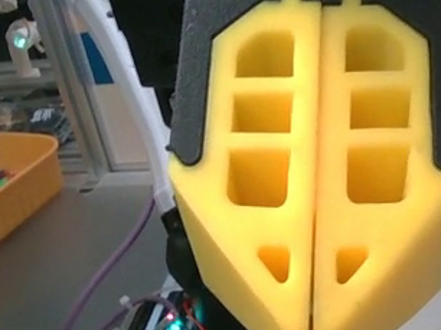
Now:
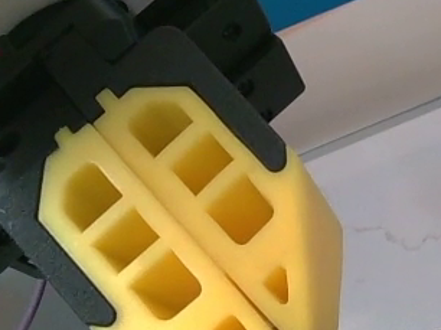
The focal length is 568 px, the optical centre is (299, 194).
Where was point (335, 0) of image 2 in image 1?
out of view
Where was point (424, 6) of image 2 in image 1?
out of view
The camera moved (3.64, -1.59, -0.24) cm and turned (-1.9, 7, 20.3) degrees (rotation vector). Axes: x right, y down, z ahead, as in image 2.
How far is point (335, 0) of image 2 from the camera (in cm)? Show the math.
In image 1: out of view, so can't triangulate
Depth by eye ≈ 69.2 cm
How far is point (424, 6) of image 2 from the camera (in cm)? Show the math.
In image 1: out of view, so can't triangulate
Depth by eye ≈ 72.3 cm
